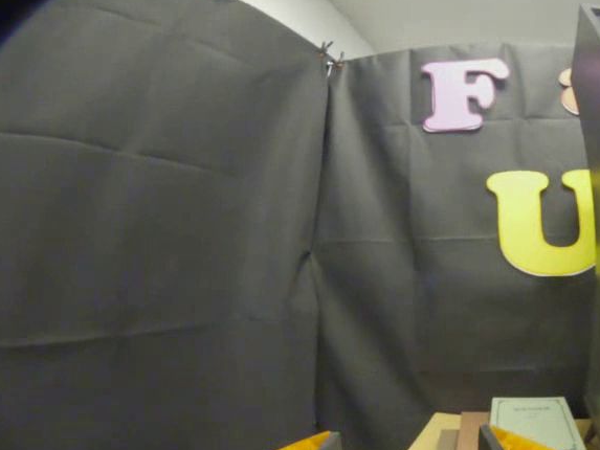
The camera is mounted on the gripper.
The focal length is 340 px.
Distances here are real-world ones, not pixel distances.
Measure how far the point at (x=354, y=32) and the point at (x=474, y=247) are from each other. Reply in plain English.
It comes to 233.8 cm.
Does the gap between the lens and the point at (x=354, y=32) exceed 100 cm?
Yep
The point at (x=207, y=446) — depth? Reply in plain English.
The camera is 62.1 cm from the point at (x=207, y=446).
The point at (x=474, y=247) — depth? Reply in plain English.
81.1 cm or so.
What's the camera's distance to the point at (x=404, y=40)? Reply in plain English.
Somewhere near 238.8 cm.
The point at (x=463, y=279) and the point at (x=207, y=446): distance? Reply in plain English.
Somewhere around 83.7 cm.
